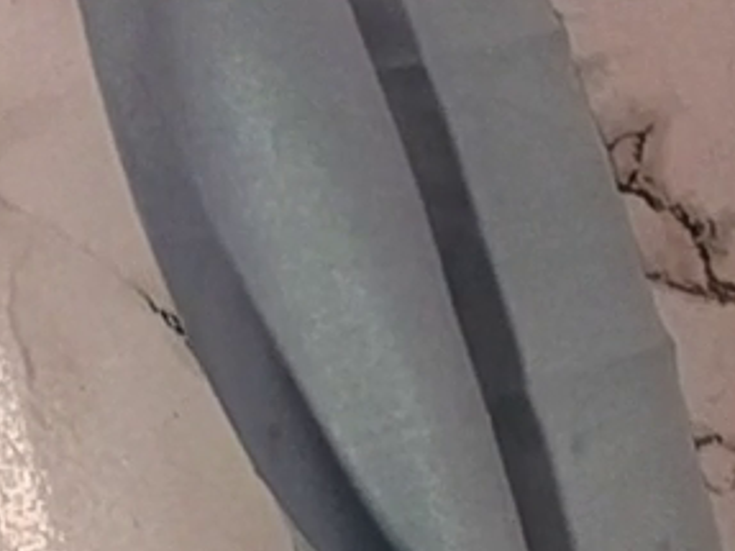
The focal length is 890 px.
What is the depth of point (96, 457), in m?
0.119
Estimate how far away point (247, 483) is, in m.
0.119
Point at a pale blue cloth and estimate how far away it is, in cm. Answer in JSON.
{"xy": [375, 190], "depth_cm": 11.3}
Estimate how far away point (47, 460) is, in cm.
11.9
